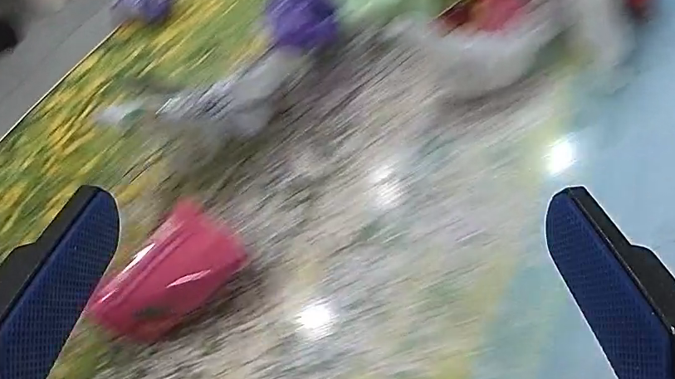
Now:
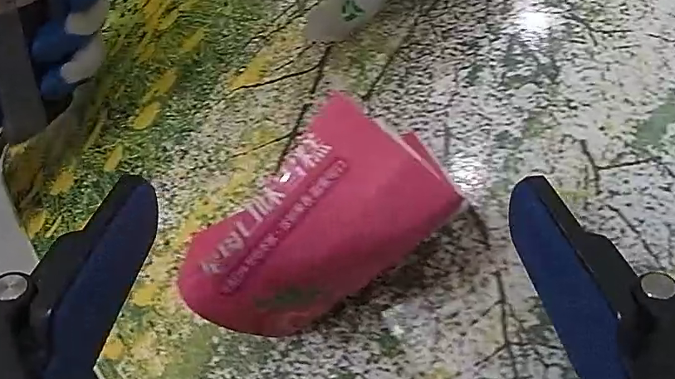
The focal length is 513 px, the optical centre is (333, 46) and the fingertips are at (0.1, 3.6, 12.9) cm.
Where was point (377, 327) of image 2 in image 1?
[204, 337]
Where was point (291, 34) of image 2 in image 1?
[158, 168]
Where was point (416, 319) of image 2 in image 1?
[227, 331]
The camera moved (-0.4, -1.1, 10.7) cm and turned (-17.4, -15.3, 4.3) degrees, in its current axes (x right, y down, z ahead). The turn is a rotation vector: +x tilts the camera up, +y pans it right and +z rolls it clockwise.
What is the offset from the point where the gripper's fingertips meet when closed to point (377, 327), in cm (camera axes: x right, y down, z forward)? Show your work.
In image 1: (204, 337)
Lens distortion: too large to triangulate
Depth ≈ 12.0 cm
Right of the camera ≈ 1.2 cm
Down from the camera ≈ 7.4 cm
From the fingertips = (right, down, depth) − fingertips = (1.2, 7.4, 12.0) − (0.1, 3.6, 12.9) = (1.1, 3.8, -0.9) cm
If I closed now, would that point be between the fingertips? no
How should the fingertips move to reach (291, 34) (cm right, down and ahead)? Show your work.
In image 1: (158, 168)
Lens distortion: too large to triangulate
Depth ≈ 20.4 cm
Right of the camera = (x − centre x) × depth ÷ focal length = (291 − 333) × 20.4 ÷ 513 = -1.7 cm
Down from the camera = (y − centre y) × depth ÷ focal length = (34 − 46) × 20.4 ÷ 513 = -0.5 cm
From the fingertips = (right, down, depth) − fingertips = (-1.7, -0.5, 20.4) − (0.1, 3.6, 12.9) = (-1.8, -4.1, 7.5) cm
If I closed now, would that point be between the fingertips? no
